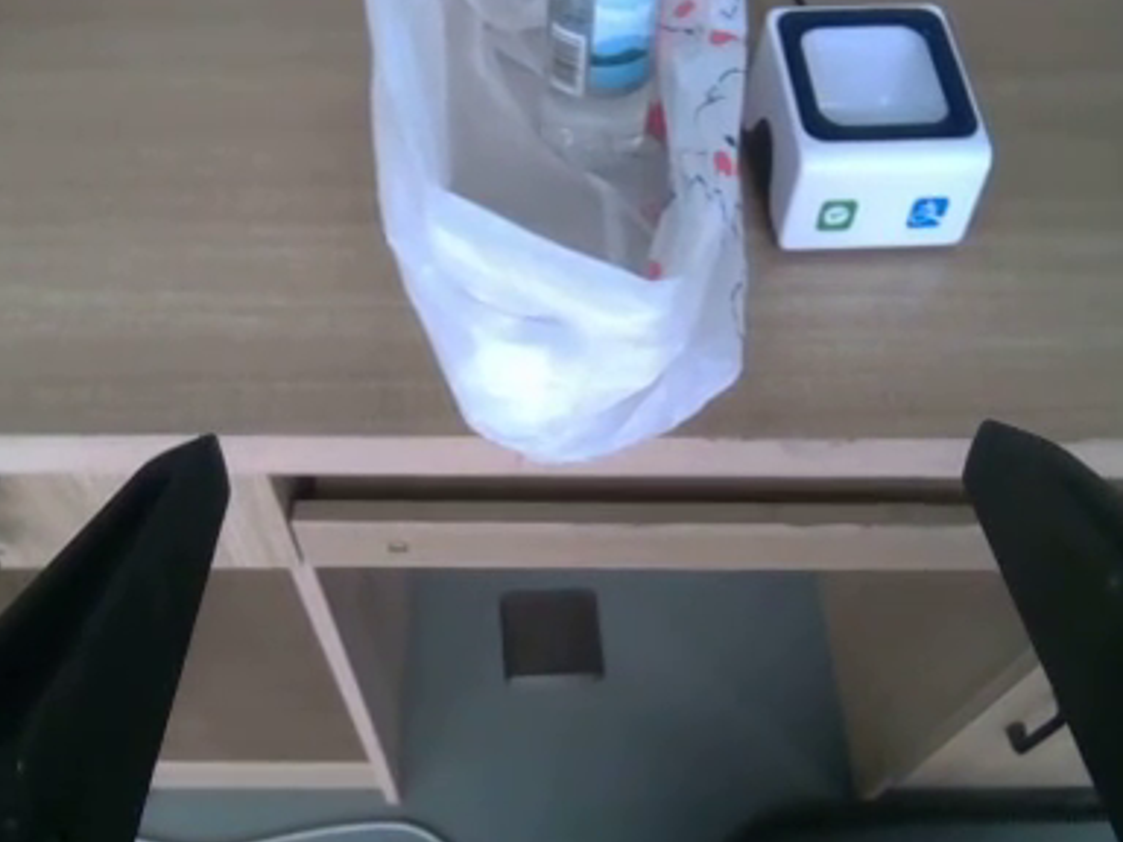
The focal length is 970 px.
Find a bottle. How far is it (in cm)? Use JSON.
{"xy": [583, 21], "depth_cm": 44.7}
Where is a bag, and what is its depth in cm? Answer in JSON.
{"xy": [571, 267], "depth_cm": 32.1}
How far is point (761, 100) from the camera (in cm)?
48.3
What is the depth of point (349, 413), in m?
0.423
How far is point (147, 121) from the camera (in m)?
0.535
